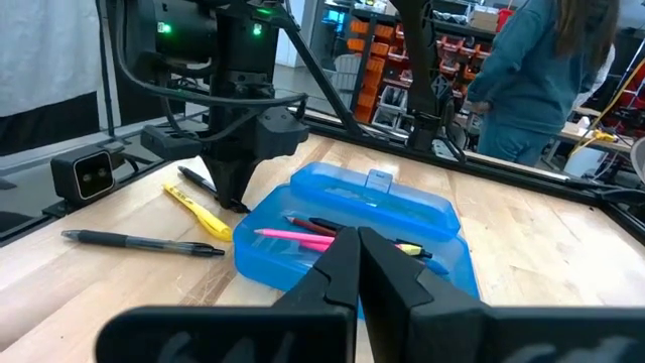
Does the spot at pixel (x=101, y=270) appear deeper in the image than the spot at pixel (x=183, y=227)? Return a boolean.

False

Estimate how far from the lens the spot at pixel (x=384, y=78) is.

245.4cm

For the spot at pixel (x=23, y=77) and the spot at pixel (x=162, y=33), which is farther from the camera?

The spot at pixel (x=23, y=77)

How far does the camera sit from the spot at pixel (x=201, y=18)?

27.9cm

Let me check the distance from the spot at pixel (x=345, y=54) to the spot at pixel (x=183, y=227).

254.3cm

What distance is the spot at pixel (x=345, y=54) from the camera at?

262.9cm

In the actual world, the spot at pixel (x=384, y=78) is how far from the spot at pixel (x=201, y=18)?

233.5cm

